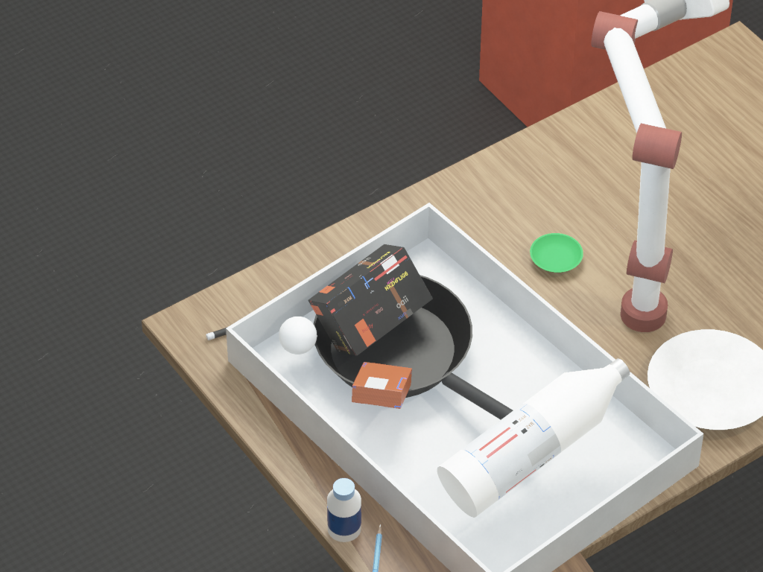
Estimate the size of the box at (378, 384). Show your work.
Real span ≈ 8.0 cm
Edge pixels: (353, 381), (408, 388)
Apparent span = √((408 - 353)² + (388 - 381)²) = 55 px
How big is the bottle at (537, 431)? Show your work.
Real span ≈ 31.9 cm
Edge pixels: (450, 496), (626, 365)
Apparent span = √((626 - 450)² + (496 - 365)²) = 219 px
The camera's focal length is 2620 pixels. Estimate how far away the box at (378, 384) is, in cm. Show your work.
Depth = focal length × real span / apparent span = 2620 × 8.0 / 55 = 381.1 cm
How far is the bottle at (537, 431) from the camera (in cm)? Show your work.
Depth = focal length × real span / apparent span = 2620 × 31.9 / 219 = 381.6 cm
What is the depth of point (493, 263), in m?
3.986
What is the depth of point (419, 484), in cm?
378.8
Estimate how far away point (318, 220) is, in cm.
501.0
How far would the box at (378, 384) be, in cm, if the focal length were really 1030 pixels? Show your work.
Depth = focal length × real span / apparent span = 1030 × 8.0 / 55 = 149.8 cm
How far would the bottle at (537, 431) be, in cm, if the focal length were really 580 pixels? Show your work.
Depth = focal length × real span / apparent span = 580 × 31.9 / 219 = 84.5 cm
